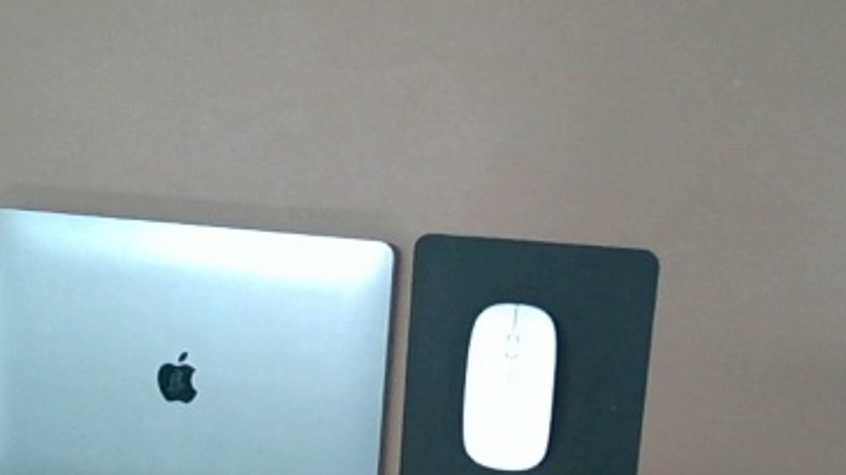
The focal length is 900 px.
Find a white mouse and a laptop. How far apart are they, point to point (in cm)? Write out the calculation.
White mouse: at (511, 346), depth ≈ 60.5 cm
Laptop: at (181, 369), depth ≈ 64.0 cm
Offset in the image plane ≈ 23.3 cm
Depth offset = 64.0 − 60.5 = 3.5 cm
Total distance = √(offset in the image plane² + depth offset²) = √(23.3² + 3.5²) = 23.6 cm
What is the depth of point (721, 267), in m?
0.586
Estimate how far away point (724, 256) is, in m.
0.584
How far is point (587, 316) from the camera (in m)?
0.601
